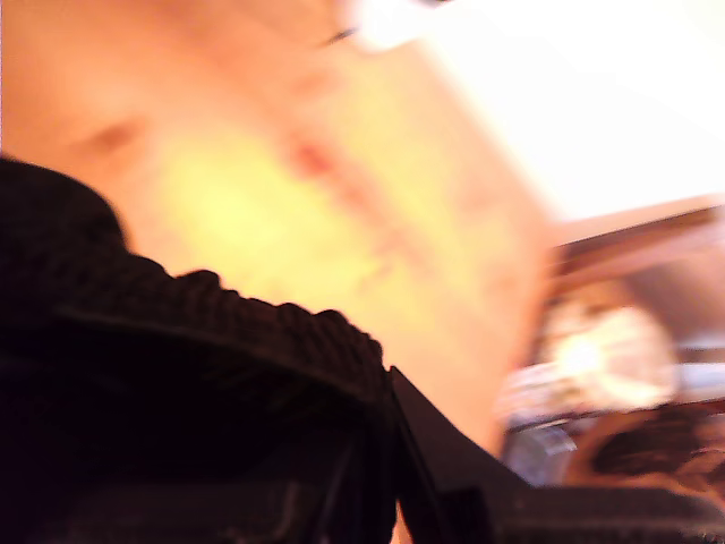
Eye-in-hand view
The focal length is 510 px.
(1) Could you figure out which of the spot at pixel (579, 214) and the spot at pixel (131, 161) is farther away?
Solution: The spot at pixel (579, 214)
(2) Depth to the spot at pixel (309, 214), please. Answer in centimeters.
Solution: 45.3 cm
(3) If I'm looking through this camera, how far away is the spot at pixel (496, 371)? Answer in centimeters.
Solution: 57.3 cm
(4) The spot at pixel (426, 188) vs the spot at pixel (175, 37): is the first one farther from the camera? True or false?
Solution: True
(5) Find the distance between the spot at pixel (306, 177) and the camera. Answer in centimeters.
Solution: 45.9 cm
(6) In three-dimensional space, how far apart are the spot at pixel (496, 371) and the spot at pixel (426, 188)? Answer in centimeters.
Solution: 21.7 cm
